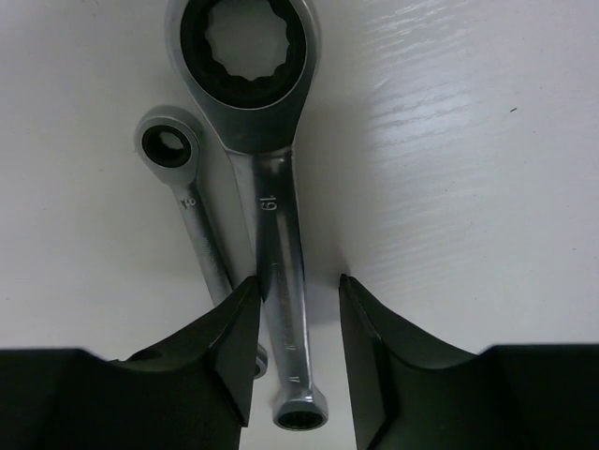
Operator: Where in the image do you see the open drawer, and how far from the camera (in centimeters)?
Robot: This photo doesn't show any open drawer.
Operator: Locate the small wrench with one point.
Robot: x=198, y=230
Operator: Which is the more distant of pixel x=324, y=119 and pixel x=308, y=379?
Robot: Pixel x=308, y=379
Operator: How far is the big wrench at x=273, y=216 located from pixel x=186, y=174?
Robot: Roughly 2.9 centimeters
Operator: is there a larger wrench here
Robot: Yes
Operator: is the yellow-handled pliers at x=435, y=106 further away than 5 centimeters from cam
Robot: I don't see any yellow-handled pliers in this image.
